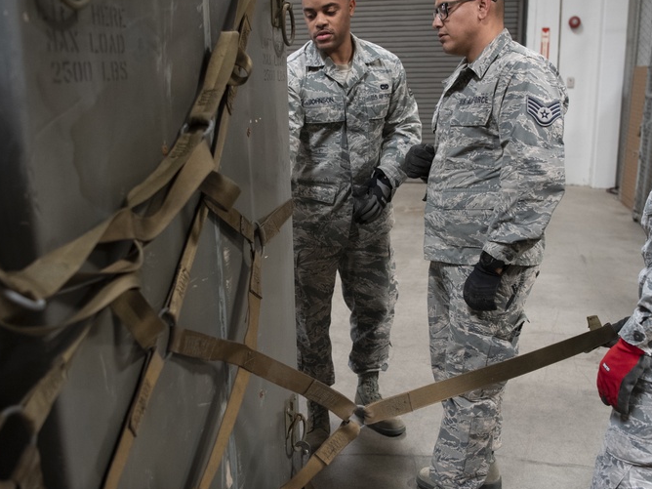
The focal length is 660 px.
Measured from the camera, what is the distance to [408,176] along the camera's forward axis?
270 centimetres

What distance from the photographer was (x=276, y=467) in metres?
1.75

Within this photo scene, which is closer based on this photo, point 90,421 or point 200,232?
point 90,421

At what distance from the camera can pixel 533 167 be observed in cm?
200

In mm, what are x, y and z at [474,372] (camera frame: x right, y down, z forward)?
(366, 315, 1619)

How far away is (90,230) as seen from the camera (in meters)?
0.88

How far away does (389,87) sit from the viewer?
2802mm

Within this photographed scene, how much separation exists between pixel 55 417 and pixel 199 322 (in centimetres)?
42

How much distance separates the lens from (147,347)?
100 centimetres

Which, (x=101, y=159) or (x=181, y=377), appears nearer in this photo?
(x=101, y=159)

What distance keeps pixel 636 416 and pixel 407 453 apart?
1.39 metres

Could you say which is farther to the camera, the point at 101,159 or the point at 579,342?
the point at 579,342

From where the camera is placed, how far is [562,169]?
2083 millimetres

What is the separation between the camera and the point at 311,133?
2.77 metres

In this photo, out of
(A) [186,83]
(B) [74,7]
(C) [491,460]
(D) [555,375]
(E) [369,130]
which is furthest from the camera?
(D) [555,375]

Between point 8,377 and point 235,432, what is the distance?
2.29 ft

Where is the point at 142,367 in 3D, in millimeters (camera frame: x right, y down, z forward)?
(-292, 195, 1042)

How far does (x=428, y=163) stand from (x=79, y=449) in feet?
6.18

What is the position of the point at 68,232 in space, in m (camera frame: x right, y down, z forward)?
(-0.34, -0.02, 0.86)

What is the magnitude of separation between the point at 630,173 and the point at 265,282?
6.81m

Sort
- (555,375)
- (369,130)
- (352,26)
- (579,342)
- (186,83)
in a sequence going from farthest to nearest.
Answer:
(352,26)
(555,375)
(369,130)
(579,342)
(186,83)

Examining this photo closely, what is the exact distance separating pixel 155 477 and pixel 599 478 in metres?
1.11

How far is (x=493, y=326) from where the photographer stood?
2.16 metres
